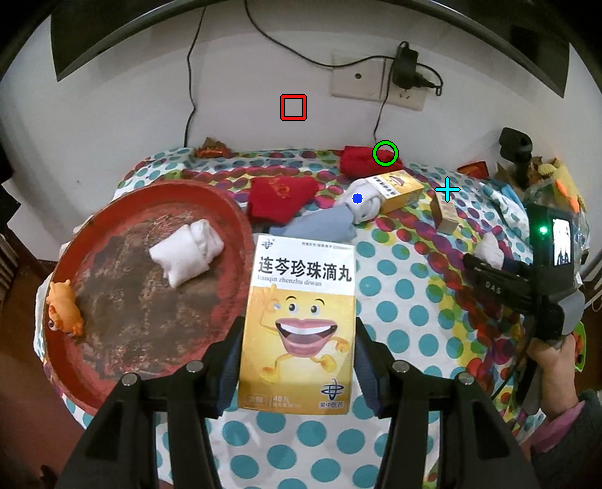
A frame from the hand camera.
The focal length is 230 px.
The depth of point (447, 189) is 0.346 meters.
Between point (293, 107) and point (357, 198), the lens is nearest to point (357, 198).
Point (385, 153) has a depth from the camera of 0.306 meters.
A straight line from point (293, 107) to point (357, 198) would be 0.222 meters long.
